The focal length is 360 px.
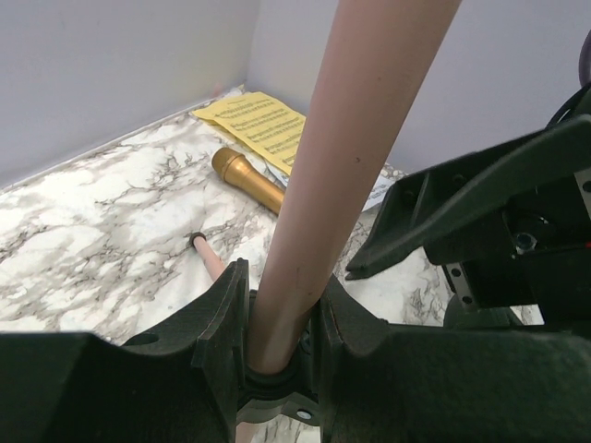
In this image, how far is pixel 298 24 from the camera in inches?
28.35

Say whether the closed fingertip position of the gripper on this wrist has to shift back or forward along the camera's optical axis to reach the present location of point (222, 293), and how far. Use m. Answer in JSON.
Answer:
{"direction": "back", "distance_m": 0.044}

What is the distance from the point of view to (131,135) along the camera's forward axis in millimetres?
573

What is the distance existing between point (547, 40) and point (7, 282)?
792mm

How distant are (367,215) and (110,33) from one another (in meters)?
0.450

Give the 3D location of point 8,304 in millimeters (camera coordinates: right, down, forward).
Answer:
(-273, 74, 337)

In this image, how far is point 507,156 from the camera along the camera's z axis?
0.165 meters

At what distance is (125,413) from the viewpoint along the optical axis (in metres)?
0.043

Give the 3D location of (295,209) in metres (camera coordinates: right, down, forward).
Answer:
(-0.001, -0.004, 0.084)

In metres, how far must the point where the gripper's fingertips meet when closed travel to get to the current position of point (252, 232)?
0.353

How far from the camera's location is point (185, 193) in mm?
514

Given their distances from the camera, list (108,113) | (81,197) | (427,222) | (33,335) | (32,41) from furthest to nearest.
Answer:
(108,113), (81,197), (32,41), (427,222), (33,335)

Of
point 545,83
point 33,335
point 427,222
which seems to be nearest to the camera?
point 33,335

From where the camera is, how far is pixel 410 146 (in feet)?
2.445

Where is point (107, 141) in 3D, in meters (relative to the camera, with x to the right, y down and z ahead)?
(-0.290, -0.128, 0.545)

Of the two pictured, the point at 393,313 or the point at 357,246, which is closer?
the point at 393,313

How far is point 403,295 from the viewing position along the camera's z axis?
1.624ft

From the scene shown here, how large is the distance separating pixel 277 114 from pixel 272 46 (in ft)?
0.493

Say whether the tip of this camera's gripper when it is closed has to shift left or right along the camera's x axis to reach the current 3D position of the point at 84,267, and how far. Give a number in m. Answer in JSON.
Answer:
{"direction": "left", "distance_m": 0.224}

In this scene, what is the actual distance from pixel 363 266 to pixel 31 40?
1.472ft

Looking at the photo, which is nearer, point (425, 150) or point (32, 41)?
point (32, 41)

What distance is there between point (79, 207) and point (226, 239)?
183 mm

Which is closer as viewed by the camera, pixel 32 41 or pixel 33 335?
pixel 33 335

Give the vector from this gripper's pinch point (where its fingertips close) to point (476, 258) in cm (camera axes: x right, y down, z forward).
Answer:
(11.1, 0.1, 6.3)

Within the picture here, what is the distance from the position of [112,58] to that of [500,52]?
1.983ft

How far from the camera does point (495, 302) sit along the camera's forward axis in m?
0.223

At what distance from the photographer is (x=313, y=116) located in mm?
71
